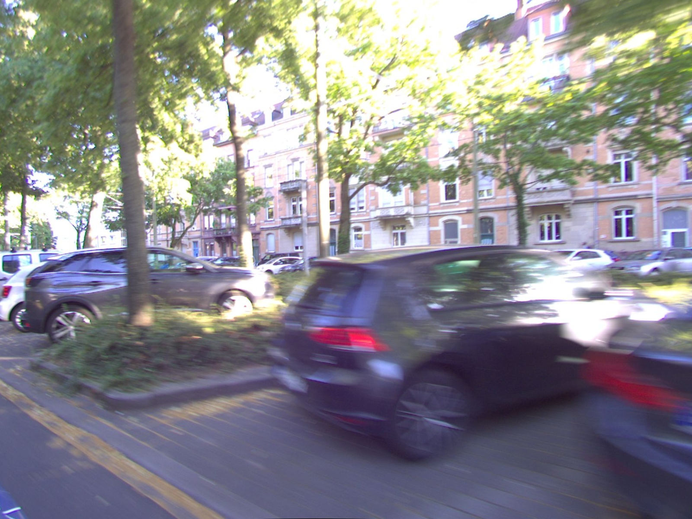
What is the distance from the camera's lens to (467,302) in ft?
10.3

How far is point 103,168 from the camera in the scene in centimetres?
998

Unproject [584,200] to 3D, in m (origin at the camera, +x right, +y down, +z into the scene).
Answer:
(16.56, -4.00, 31.19)

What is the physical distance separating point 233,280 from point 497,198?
30762mm

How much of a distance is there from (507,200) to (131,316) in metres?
32.7

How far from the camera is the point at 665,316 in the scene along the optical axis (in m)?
2.21

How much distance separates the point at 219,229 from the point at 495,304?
5309cm

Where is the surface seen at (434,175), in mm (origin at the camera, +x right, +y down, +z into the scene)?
(4864, -4551, 24419)

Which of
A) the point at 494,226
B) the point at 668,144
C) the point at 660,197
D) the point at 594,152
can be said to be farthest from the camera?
the point at 494,226

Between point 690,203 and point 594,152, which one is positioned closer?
point 690,203

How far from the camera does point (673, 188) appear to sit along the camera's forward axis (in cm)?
2856

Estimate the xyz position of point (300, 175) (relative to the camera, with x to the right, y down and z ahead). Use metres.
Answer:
(-5.02, -8.85, 46.64)

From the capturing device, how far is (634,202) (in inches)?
1170

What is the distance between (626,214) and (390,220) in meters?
17.8

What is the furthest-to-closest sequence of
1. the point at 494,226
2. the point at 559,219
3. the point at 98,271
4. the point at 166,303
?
the point at 559,219 → the point at 494,226 → the point at 98,271 → the point at 166,303

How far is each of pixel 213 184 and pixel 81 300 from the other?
34.1 meters

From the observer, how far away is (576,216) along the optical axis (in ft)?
103

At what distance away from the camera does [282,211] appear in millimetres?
48117

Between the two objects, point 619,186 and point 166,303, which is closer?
point 166,303

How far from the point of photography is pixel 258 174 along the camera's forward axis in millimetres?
50426

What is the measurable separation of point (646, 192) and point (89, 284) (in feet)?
108

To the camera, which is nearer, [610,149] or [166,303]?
[166,303]

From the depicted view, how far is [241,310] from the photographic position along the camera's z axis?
6890 mm
